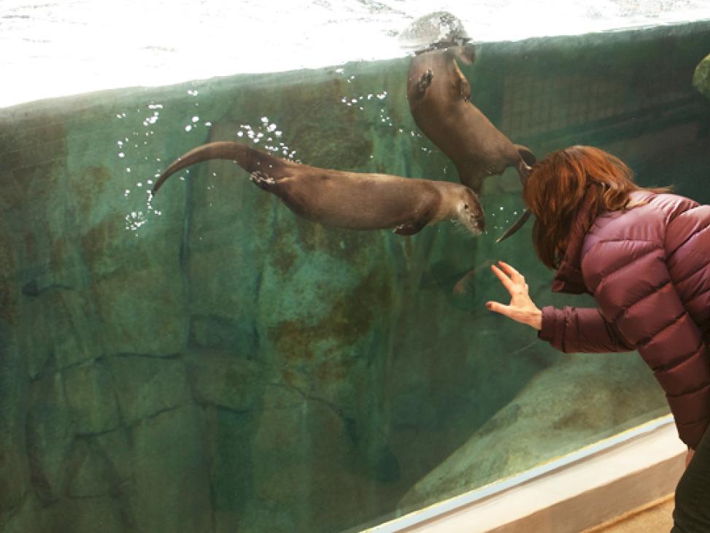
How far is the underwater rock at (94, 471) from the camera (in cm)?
239.6
